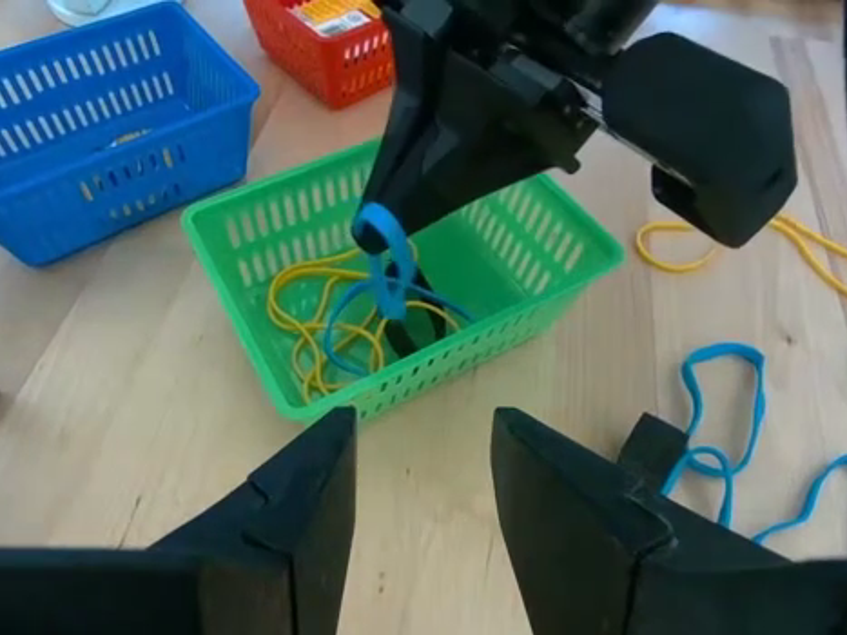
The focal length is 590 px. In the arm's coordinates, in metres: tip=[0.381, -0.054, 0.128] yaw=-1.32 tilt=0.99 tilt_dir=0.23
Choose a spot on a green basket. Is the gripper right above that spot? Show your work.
Green basket: pixel (517, 251)
Spot straight below the gripper: (384, 596)
Gap right in the picture ~ 0.067 m
Gap up in the picture ~ 0.154 m
Picture right, in the arm's axes = (cos(yaw), sin(yaw)) = (cos(-1.32), sin(-1.32)) = (0.248, -0.969)
Picture up, in the arm's axes = (-sin(yaw), cos(yaw)) = (0.969, 0.248)
Move = gap right * picture right + gap up * picture up = 0.067 * (0.248, -0.969) + 0.154 * (0.969, 0.248) = (0.166, -0.027) m
Target = tip + move = (0.381, -0.054) + (0.166, -0.027) = (0.547, -0.081) m
Length of the move = sqrt(0.166**2 + (-0.027)**2) = 0.168 m
Lined up (within 0.02 m)? 0.168 >= 0.02, so no
